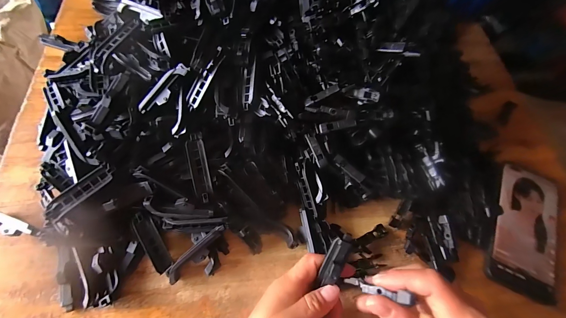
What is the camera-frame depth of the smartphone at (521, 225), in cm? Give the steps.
Edges: (522, 168), (520, 293)
True span across the line of sight ≈ 15.5 cm
Apparent span = √((522 − 520)² + (293 − 168)²) = 125 px
Focal length ≈ 270 px
Distance from the camera = focal length × true span ÷ apparent span = 270 × 15.5 ÷ 125 = 33.5 cm
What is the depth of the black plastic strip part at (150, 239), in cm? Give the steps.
Edges: (136, 213), (166, 270)
True span across the line of sight ≈ 6.7 cm
Apparent span = √((166 − 136)² + (270 − 213)²) = 64 px
Distance from the camera = focal length × true span ÷ apparent span = 270 × 6.7 ÷ 64 = 28.3 cm
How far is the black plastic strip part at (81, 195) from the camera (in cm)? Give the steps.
Edges: (44, 219), (111, 169)
True span across the line of sight ≈ 8.2 cm
Apparent span = √((111 − 44)² + (219 − 169)²) = 84 px
Distance from the camera = focal length × true span ÷ apparent span = 270 × 8.2 ÷ 84 = 26.4 cm
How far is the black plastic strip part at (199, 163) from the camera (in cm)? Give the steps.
Edges: (191, 134), (205, 203)
True span across the line of sight ≈ 7.5 cm
Apparent span = √((205 − 191)² + (203 − 134)²) = 70 px
Distance from the camera = focal length × true span ÷ apparent span = 270 × 7.5 ÷ 70 = 28.9 cm
